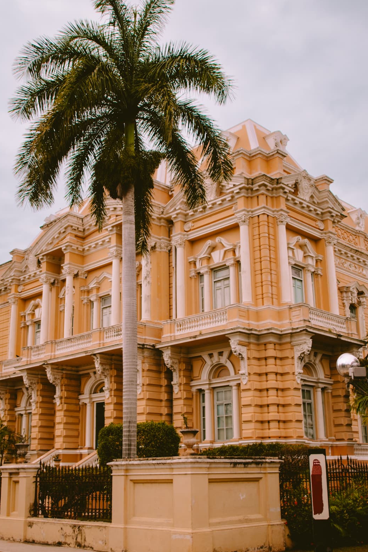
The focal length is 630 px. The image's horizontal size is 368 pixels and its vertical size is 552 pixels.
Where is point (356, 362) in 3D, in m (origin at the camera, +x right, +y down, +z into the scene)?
(2.89, 1.45, 10.57)

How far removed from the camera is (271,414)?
70.9 feet

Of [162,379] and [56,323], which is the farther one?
[56,323]

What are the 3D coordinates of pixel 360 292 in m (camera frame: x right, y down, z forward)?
(8.27, 0.79, 29.66)

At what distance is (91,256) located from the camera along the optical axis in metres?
30.6

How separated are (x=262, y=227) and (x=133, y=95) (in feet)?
28.3

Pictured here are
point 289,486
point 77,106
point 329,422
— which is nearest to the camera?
point 289,486

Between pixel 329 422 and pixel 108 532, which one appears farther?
pixel 329 422

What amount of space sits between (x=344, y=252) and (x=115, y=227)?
1052cm

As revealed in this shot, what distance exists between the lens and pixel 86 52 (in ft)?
54.4

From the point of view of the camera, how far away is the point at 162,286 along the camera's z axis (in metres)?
26.7

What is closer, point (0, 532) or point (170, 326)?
point (0, 532)

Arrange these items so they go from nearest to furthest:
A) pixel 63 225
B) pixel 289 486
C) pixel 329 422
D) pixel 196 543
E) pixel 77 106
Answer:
pixel 196 543 → pixel 289 486 → pixel 77 106 → pixel 329 422 → pixel 63 225

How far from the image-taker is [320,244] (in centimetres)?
2650

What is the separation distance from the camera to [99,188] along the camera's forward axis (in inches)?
710

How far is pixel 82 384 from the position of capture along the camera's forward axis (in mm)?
28868

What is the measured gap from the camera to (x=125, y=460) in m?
12.4

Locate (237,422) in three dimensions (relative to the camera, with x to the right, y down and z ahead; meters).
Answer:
(1.92, 5.23, 22.54)

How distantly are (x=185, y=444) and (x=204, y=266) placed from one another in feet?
46.7

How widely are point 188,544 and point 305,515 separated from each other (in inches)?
115

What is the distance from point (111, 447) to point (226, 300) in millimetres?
7698

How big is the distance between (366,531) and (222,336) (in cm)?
1026

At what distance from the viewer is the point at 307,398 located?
23602 millimetres
